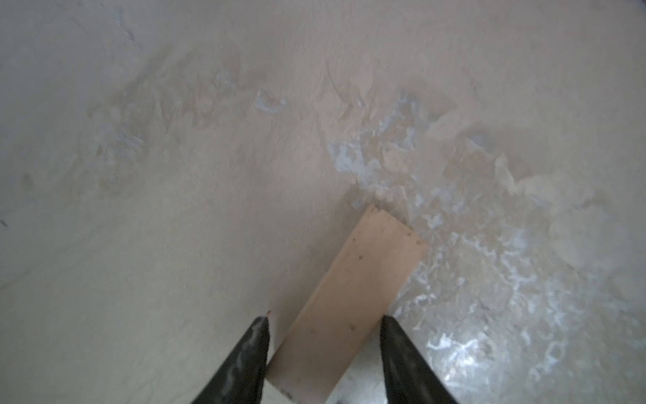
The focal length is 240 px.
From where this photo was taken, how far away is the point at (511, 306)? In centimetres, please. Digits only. 9.6
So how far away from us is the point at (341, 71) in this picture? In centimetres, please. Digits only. 10.5
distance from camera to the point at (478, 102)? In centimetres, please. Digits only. 9.8
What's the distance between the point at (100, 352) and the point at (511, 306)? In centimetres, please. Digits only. 18.6
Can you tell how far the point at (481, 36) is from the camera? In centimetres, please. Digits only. 9.8
